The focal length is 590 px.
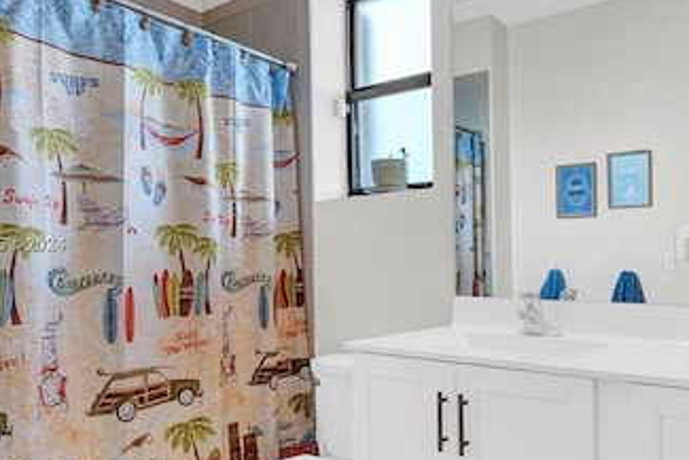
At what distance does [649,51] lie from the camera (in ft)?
5.05

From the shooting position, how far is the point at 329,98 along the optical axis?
102 inches

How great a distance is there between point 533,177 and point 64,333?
154cm

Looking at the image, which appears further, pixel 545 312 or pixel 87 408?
pixel 87 408

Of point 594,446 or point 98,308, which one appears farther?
point 98,308

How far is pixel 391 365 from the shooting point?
158cm

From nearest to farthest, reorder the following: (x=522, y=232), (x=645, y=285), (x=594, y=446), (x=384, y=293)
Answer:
(x=594, y=446), (x=645, y=285), (x=522, y=232), (x=384, y=293)

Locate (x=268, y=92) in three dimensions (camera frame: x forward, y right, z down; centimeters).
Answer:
(258, -28, -57)

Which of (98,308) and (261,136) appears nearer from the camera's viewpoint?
(98,308)

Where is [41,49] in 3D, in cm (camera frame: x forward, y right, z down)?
(204, -88, -54)

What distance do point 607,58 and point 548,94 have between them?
21 centimetres

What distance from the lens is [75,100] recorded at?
82.7 inches

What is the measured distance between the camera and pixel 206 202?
2.35 meters

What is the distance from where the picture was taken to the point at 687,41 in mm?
1466

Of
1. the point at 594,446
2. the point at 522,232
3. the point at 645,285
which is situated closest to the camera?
the point at 594,446

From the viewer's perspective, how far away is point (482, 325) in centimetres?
192

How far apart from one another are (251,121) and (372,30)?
0.65 meters

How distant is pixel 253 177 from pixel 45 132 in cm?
72

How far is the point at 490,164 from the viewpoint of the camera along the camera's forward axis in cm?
189

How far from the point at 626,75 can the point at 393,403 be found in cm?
115

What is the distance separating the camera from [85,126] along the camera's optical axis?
6.96ft

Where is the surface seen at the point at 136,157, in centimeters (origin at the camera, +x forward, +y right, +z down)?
(219, -67, -24)

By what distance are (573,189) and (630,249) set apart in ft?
0.83
